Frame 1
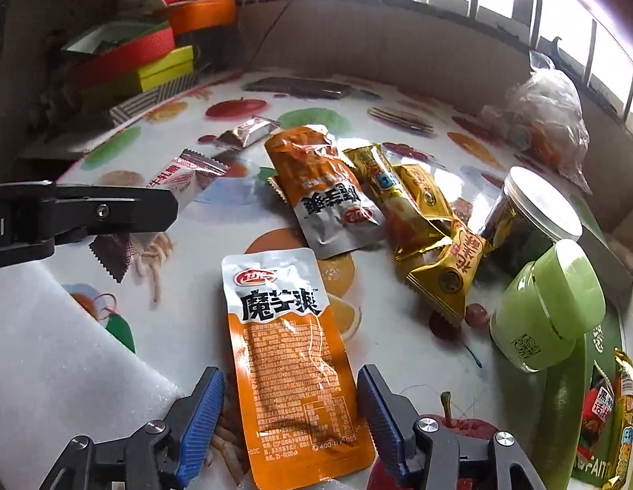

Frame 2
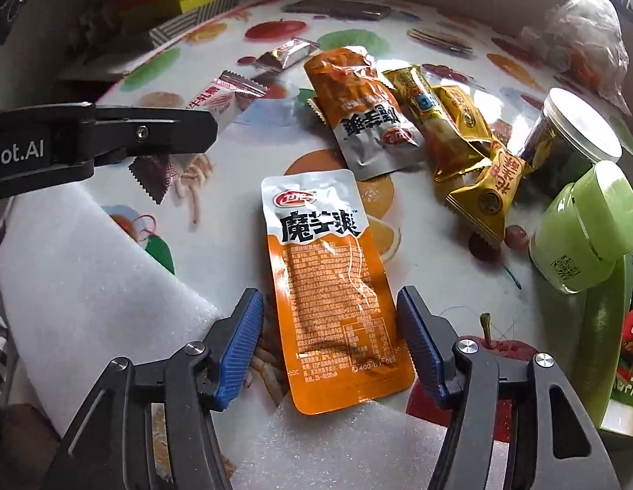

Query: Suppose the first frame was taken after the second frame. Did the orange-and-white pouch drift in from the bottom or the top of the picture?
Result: The top
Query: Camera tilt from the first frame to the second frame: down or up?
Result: Down
